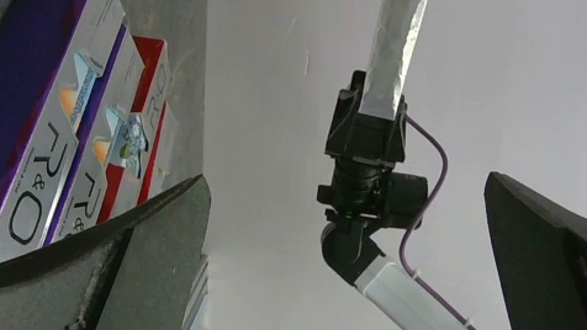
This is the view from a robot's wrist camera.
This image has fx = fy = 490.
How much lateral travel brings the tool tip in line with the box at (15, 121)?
Left 16.3 cm.

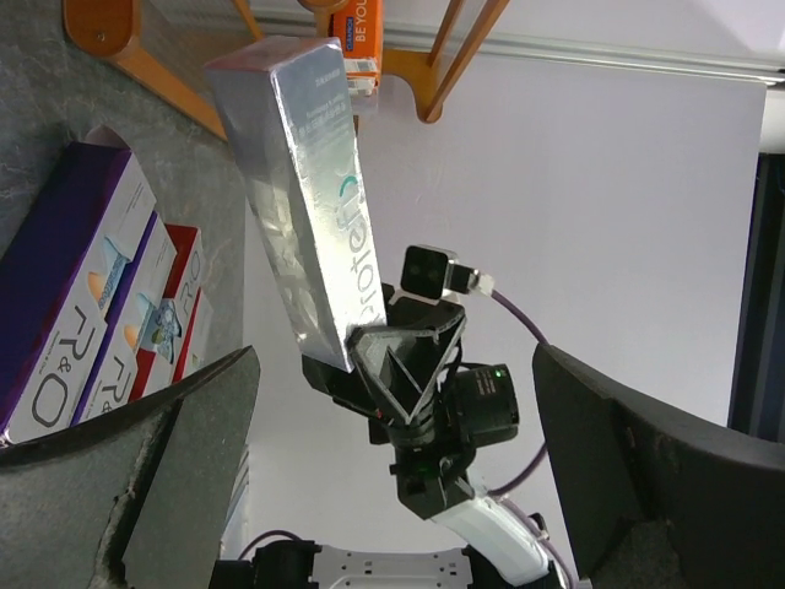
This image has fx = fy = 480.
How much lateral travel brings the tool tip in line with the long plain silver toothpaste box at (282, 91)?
Left 4.2 cm.

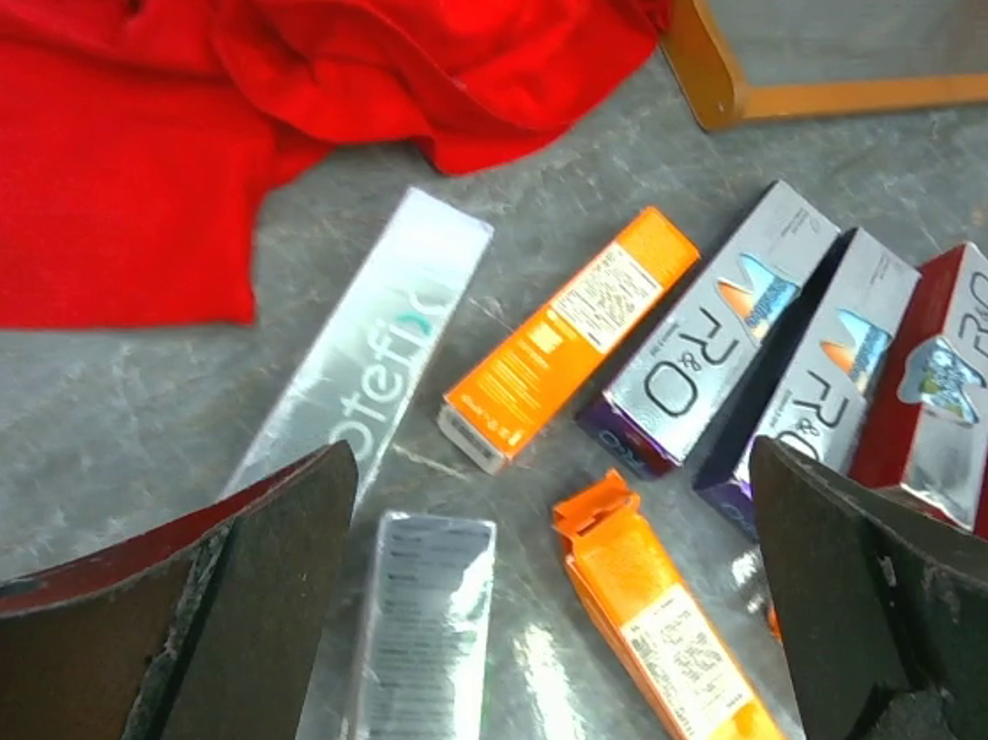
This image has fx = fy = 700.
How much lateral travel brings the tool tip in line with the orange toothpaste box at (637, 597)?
Right 3.5 cm.

